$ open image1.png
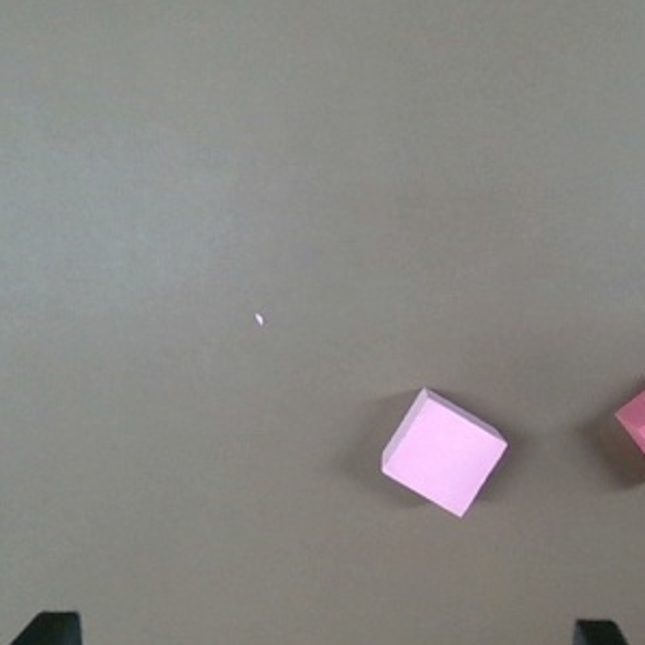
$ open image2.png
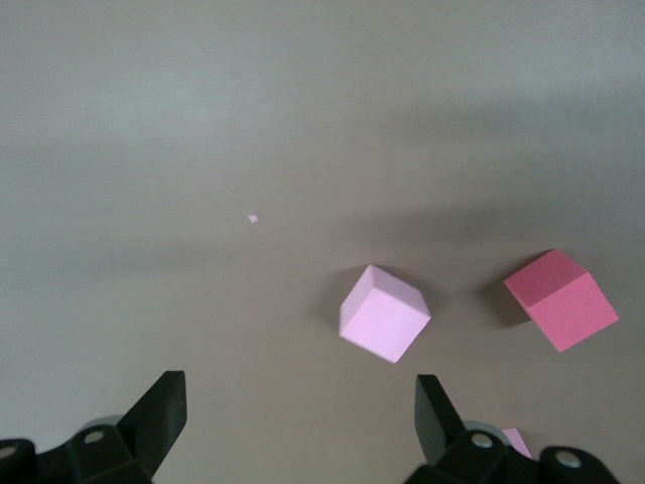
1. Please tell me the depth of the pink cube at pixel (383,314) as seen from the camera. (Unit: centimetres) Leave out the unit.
36.0
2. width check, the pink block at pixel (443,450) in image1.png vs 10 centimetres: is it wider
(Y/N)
N
